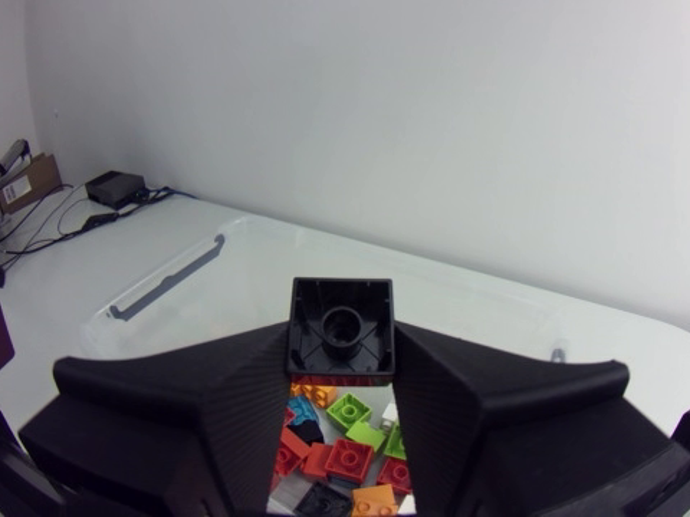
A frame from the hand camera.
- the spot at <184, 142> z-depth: 27.0 in
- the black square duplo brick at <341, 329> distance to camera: 4.0 in
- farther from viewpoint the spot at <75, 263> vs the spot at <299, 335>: The spot at <75, 263>
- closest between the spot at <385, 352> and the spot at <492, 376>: The spot at <492, 376>
